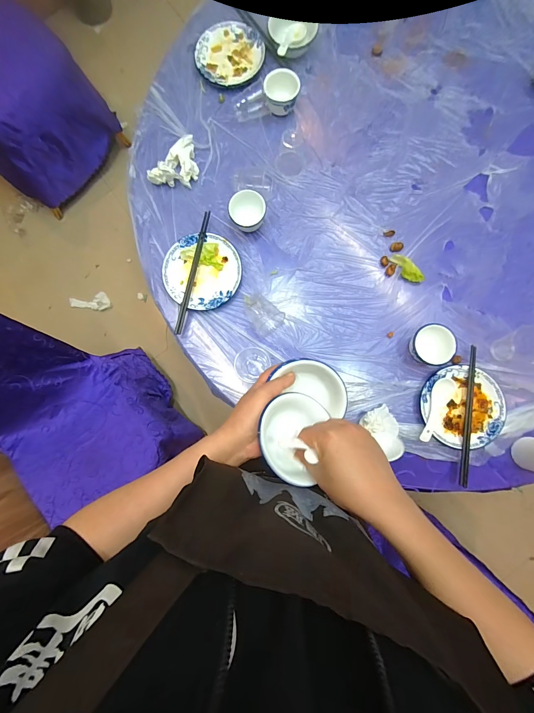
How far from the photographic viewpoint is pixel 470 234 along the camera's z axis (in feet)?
2.099

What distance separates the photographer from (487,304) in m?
0.632

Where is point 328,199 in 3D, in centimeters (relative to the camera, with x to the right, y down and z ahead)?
(12.8, -32.8, 65.0)

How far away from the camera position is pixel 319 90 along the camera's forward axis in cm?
66.6

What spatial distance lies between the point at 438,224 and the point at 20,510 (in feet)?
4.797

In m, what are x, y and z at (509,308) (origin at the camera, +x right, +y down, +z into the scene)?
(0.490, -0.096, 0.628)

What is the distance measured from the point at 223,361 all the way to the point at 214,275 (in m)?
0.177

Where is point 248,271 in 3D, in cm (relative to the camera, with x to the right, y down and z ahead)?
(-3.8, -17.7, 64.3)

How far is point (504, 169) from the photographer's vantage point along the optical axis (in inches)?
24.96

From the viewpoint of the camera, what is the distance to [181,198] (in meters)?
0.656

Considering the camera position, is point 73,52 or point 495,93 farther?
point 73,52

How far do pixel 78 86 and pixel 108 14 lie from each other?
1.900 feet

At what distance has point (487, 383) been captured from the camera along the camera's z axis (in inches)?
23.39

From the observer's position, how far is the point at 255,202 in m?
0.605

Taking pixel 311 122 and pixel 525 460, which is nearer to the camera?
pixel 525 460

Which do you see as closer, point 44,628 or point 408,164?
point 44,628

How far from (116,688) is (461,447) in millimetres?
621

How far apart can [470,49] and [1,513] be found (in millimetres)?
1748

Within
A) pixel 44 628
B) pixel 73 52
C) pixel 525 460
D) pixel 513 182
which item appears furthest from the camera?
pixel 73 52

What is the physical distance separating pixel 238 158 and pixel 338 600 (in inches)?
29.31

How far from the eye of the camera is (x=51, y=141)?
117.0 cm

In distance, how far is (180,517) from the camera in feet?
0.730

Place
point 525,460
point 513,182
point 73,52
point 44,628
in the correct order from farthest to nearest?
point 73,52 → point 513,182 → point 525,460 → point 44,628
